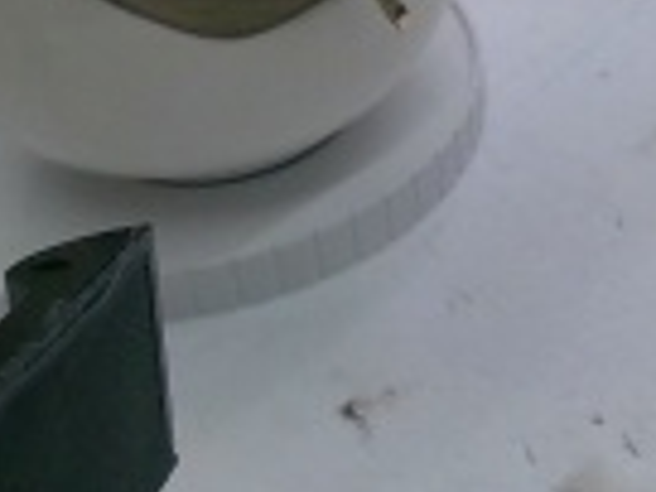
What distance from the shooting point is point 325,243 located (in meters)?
0.252

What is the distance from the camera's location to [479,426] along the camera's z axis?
0.216m

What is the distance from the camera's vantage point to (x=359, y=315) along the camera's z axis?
24.5cm

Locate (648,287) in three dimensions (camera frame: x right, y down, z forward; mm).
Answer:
(76, 10, 241)

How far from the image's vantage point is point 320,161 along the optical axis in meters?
0.269

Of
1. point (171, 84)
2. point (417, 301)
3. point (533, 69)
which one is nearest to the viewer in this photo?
point (171, 84)

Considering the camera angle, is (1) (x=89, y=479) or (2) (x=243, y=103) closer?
(1) (x=89, y=479)

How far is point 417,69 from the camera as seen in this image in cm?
29.7

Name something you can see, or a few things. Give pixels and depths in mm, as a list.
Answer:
- bowl (156,65): 210 mm

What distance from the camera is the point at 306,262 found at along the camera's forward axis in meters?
0.252

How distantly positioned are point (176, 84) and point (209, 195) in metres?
0.053

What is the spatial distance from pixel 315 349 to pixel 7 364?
16.0 cm

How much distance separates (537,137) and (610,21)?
6.9 centimetres

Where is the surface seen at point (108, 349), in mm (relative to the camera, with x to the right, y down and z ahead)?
(-19, 9, 95)

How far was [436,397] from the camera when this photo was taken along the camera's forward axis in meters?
0.224

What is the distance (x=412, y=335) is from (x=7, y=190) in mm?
110

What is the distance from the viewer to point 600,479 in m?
0.202

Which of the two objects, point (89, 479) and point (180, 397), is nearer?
point (89, 479)
